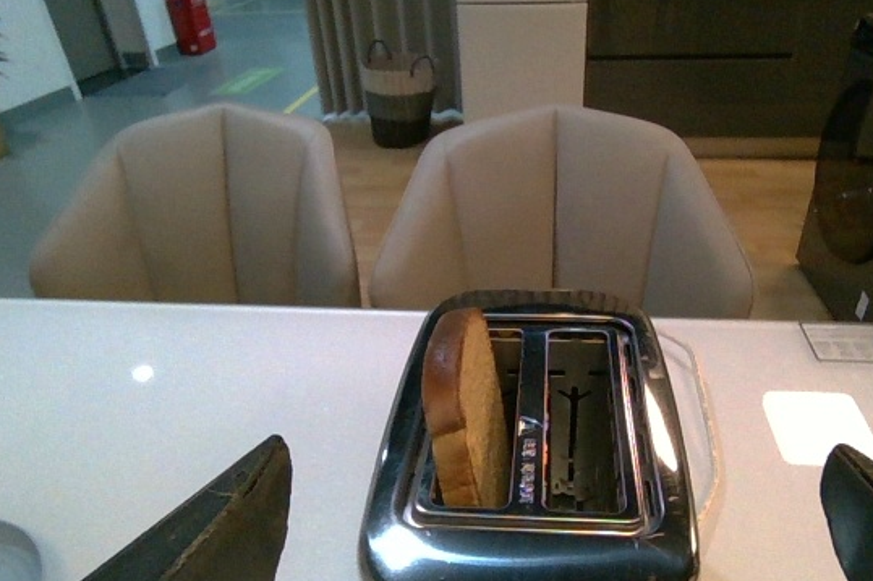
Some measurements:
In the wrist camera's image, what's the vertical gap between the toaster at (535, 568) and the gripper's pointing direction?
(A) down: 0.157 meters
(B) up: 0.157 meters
A

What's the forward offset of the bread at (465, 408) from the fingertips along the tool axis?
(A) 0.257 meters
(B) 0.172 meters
B

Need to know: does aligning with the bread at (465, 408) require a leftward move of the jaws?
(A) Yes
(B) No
A

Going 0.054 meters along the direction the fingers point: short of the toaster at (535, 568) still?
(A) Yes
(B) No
A

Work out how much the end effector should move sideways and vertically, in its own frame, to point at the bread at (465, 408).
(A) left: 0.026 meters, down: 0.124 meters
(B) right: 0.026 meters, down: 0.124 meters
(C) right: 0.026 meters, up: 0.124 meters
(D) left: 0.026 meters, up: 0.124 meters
A

